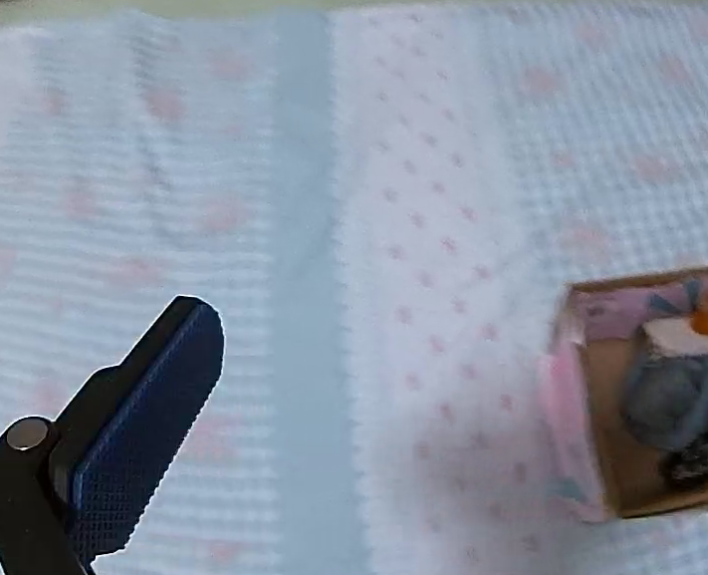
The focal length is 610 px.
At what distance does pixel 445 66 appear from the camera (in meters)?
0.65

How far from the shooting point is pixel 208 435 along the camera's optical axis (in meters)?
0.51

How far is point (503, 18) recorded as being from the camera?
67.4 centimetres

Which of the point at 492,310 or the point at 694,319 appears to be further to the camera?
the point at 492,310

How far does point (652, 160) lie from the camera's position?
1.876 ft

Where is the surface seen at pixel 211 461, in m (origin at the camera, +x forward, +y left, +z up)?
(0.495, 0.123, -0.150)

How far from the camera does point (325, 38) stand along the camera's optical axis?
0.69 m

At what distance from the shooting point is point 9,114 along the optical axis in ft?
2.23

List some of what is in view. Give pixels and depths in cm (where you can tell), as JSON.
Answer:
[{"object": "cardboard box", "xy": [612, 479]}, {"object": "grey roll", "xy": [671, 394], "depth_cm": 41.6}, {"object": "bed", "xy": [183, 218], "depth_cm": 60.2}]

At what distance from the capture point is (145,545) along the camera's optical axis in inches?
18.25

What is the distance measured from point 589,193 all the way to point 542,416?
9.07 inches

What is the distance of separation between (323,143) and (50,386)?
1.227ft

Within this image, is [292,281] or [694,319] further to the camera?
[292,281]

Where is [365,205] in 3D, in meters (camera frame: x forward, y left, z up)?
(0.590, -0.011, 0.079)

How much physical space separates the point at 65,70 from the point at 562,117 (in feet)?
2.01

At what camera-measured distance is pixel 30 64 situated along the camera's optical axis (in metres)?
0.69

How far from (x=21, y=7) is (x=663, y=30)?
91.1 centimetres
